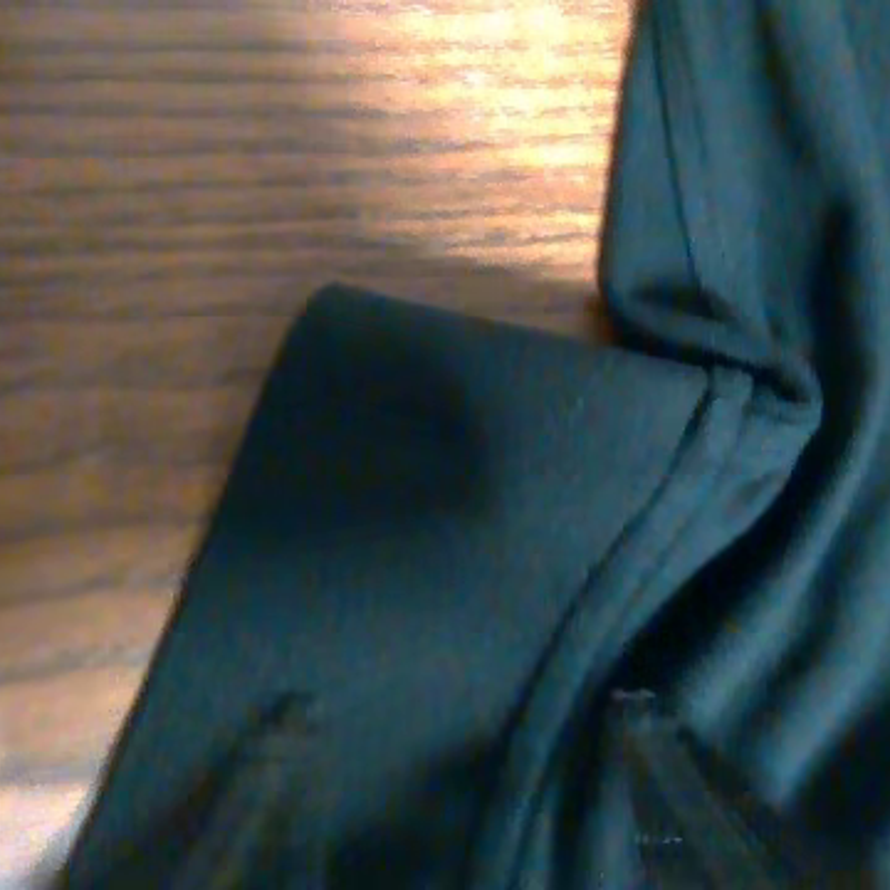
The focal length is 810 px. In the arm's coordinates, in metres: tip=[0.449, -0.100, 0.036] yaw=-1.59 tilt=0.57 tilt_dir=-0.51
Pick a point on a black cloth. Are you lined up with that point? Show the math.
Black cloth: pixel (868, 522)
Where the gripper would land: (396, 657)
Error right in the picture: about 0.096 m
Error up in the picture: about 0.022 m
Picture right, in the arm's axes = (cos(yaw), sin(yaw)) = (cos(-1.59), sin(-1.59)) = (-0.019, -1.000)
Picture up, in the arm's axes = (-sin(yaw), cos(yaw)) = (1.000, -0.019)
Move = error right * picture right + error up * picture up = 0.096 * (-0.019, -1.000) + 0.022 * (1.000, -0.019) = (0.020, -0.096) m
Goal = tip + move = (0.449, -0.100) + (0.020, -0.096) = (0.469, -0.196) m
Distance to move = sqrt(0.020^2 + (-0.096)^2) = 0.098 m
Lined up (within 0.02 m)? 0.098 >= 0.02, so no
